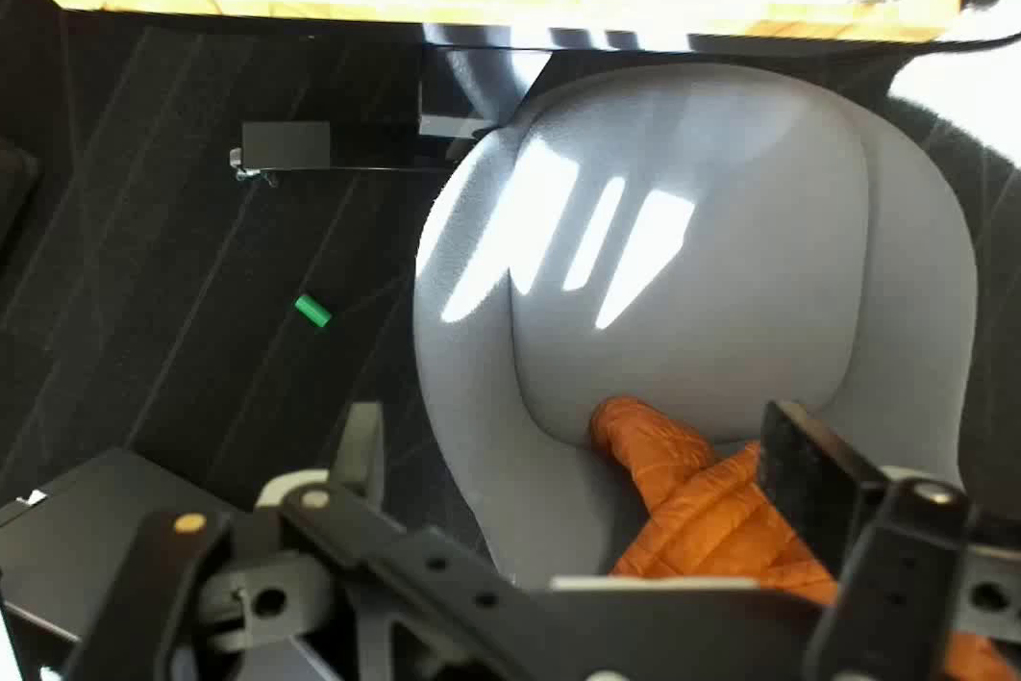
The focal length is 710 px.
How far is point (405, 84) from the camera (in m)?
1.20
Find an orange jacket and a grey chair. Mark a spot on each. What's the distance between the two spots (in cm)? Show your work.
Orange jacket: pixel (708, 499), depth ≈ 69.9 cm
Grey chair: pixel (717, 239), depth ≈ 86.7 cm
Difference in the image plane ≈ 29.2 cm
Depth difference = 86.7 - 69.9 = 16.8 cm
Total distance = √(difference in the image plane² + depth difference²) = √(29.2² + 16.8²) = 33.7 cm
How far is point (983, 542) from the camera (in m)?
0.11
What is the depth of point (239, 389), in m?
1.21
